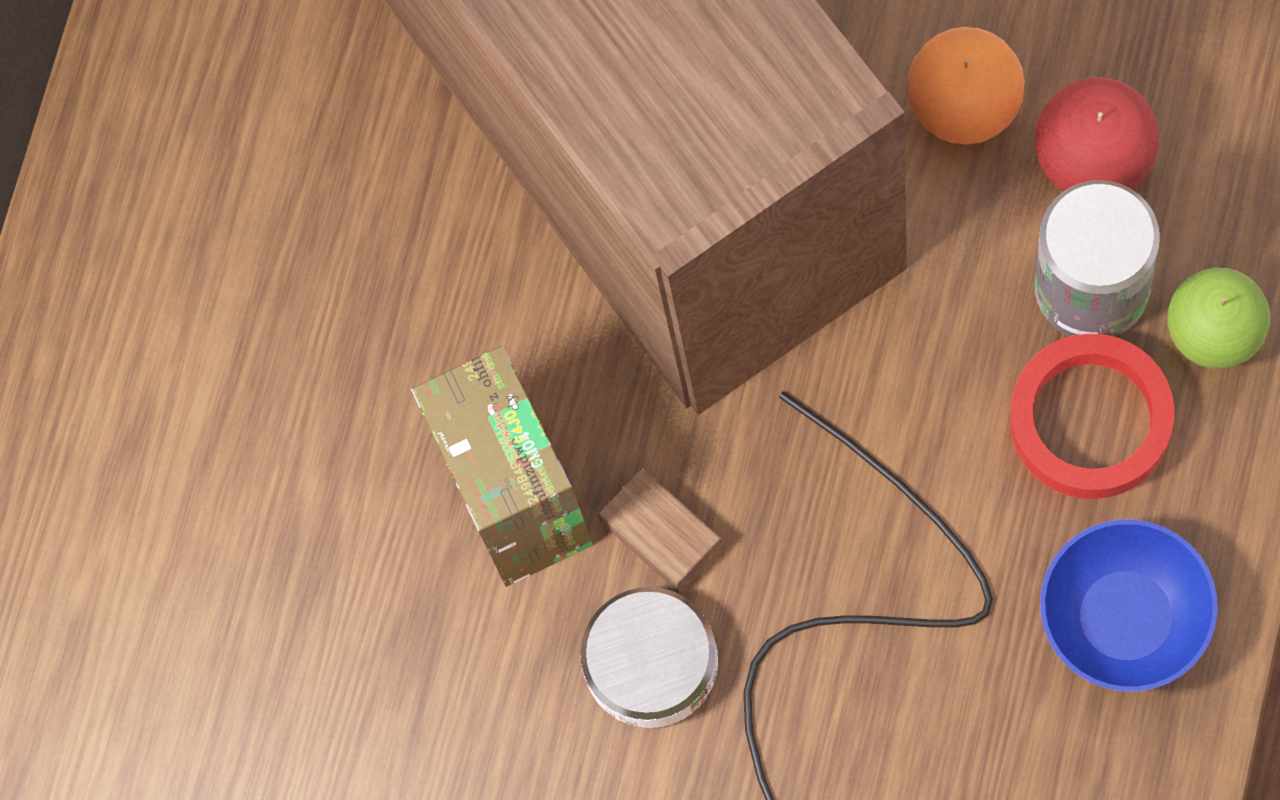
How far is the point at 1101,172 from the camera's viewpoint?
2339 mm

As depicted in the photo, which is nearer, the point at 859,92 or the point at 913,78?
the point at 859,92

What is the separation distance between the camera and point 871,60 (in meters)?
2.436

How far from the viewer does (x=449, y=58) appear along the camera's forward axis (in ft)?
7.691

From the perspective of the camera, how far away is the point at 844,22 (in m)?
2.445

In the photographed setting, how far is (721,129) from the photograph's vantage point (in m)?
2.118

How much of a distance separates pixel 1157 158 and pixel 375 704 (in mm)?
619

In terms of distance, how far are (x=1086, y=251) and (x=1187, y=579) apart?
21.8 cm

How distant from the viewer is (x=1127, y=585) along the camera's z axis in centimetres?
232.3

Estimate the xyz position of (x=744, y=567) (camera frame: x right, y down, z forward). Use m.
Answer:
(0.067, 0.107, 2.349)

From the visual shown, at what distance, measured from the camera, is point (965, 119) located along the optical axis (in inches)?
92.92

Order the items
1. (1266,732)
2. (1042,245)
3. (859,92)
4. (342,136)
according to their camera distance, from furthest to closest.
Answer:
1. (1266,732)
2. (342,136)
3. (1042,245)
4. (859,92)

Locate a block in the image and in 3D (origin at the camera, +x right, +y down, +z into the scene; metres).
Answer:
[660, 530], at (0.013, 0.083, 2.332)

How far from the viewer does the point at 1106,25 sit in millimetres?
2431

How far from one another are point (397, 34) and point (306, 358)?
0.762 feet

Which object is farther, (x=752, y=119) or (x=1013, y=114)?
(x=1013, y=114)

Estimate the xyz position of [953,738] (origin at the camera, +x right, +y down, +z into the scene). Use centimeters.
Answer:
(19.7, 21.2, 230.9)

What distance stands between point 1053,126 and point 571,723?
19.23 inches
